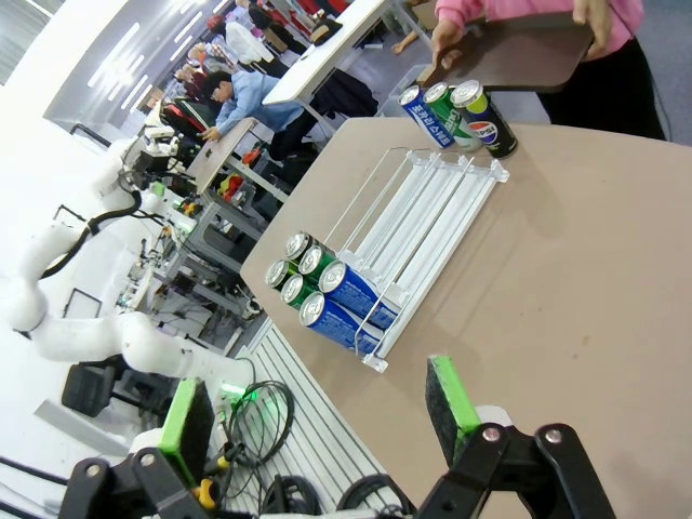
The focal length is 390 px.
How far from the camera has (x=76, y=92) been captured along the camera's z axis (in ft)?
11.120

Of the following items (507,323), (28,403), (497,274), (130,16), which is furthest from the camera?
(130,16)

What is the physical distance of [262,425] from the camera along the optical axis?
956 millimetres

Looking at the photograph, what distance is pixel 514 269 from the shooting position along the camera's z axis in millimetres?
507

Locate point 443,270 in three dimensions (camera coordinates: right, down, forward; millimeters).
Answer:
(151, 3, 599)

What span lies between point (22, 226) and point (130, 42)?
247.1 cm

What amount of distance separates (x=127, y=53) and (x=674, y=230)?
16.539ft

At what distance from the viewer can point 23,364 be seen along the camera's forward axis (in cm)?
244.0

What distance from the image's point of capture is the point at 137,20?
3463mm

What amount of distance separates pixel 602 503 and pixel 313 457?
818 millimetres

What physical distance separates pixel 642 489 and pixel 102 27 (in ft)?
16.737

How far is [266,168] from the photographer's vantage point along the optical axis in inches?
126.76

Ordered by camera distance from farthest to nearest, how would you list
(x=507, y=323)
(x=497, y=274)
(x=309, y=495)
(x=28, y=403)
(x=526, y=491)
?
(x=28, y=403) > (x=309, y=495) > (x=497, y=274) > (x=507, y=323) > (x=526, y=491)

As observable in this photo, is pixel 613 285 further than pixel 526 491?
Yes

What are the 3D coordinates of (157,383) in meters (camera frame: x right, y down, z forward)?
(-1.757, 1.060, 3.257)

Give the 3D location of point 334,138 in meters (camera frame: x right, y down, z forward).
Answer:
(-0.037, -0.402, 1.170)

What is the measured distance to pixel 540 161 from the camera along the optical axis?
0.558 metres

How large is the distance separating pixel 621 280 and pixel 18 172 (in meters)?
4.197

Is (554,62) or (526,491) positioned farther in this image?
(554,62)

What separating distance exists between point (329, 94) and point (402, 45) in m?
1.193

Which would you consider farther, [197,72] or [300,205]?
[197,72]

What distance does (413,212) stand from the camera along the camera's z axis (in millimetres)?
713

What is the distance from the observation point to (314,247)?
0.626 meters
